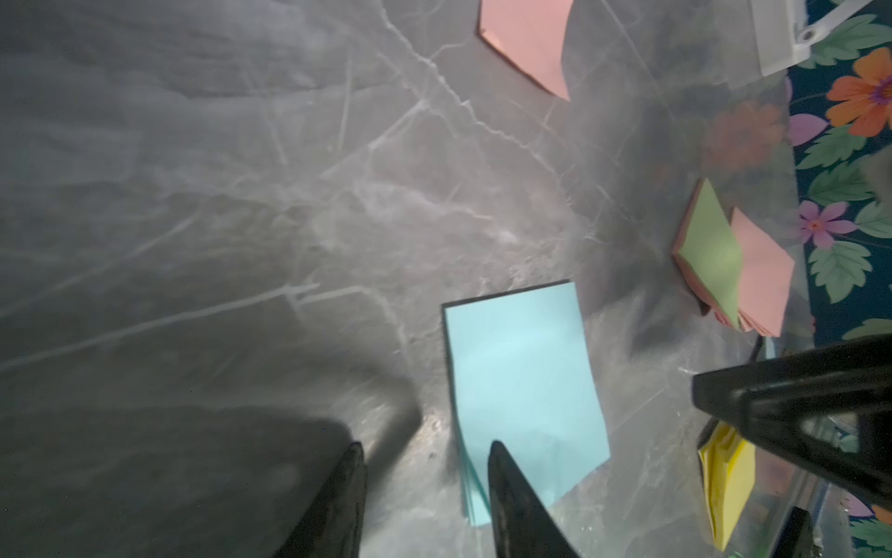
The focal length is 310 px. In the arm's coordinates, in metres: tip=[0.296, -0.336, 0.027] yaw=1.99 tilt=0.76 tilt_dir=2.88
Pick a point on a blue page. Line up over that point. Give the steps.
Blue page: at (525, 386)
Going straight down, the gripper lands at: (412, 442)
Gap right in the image: about 0.052 m
Gap up in the image: about 0.012 m
Image right, in the arm's axes = (cos(yaw), sin(yaw)) = (cos(1.99), sin(1.99)) = (-0.407, 0.913)
Image up, in the arm's axes = (-sin(yaw), cos(yaw)) = (-0.913, -0.407)
Move = gap right * image right + gap up * image up = 0.052 * (-0.407, 0.913) + 0.012 * (-0.913, -0.407) = (-0.032, 0.043) m
New position = tip + move = (0.296, -0.336) + (-0.032, 0.043) = (0.264, -0.293) m
Length of the move = sqrt((-0.032)^2 + 0.043^2) = 0.054 m
Lined up to begin with (within 0.02 m)? 0.054 >= 0.02, so no
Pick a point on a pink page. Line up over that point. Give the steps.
Pink page: at (766, 275)
Going straight down, the gripper lands at: (412, 442)
Gap right in the image: about 0.343 m
Gap up in the image: about 0.070 m
Image right, in the arm's axes = (cos(yaw), sin(yaw)) = (cos(1.99), sin(1.99)) = (-0.407, 0.913)
Image up, in the arm's axes = (-sin(yaw), cos(yaw)) = (-0.913, -0.407)
Move = gap right * image right + gap up * image up = 0.343 * (-0.407, 0.913) + 0.070 * (-0.913, -0.407) = (-0.204, 0.285) m
New position = tip + move = (0.296, -0.336) + (-0.204, 0.285) = (0.092, -0.051) m
Length of the move = sqrt((-0.204)^2 + 0.285^2) = 0.350 m
Lined up to begin with (within 0.02 m)? 0.350 >= 0.02, so no
